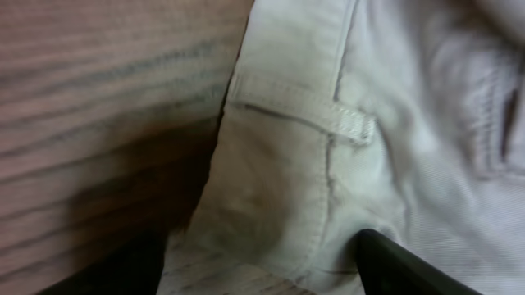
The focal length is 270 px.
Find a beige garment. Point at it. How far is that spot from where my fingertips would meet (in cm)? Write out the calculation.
Where the fingertips would meet: pixel (259, 244), depth ≈ 9.5 cm
Beige garment: pixel (369, 143), depth ≈ 9.2 cm
Ahead = object depth − fingertip depth = 9.2 − 9.5 = -0.3 cm
Right of the fingertips ≈ 3.8 cm
Down from the fingertips ≈ -3.6 cm
Straight-line distance = √(ahead² + right² + down²) = √((-0.3)² + 3.8² + (-3.6)²) = 5.2 cm
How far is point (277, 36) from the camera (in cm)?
9.5
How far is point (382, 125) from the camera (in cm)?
9.3
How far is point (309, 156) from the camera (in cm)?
9.0
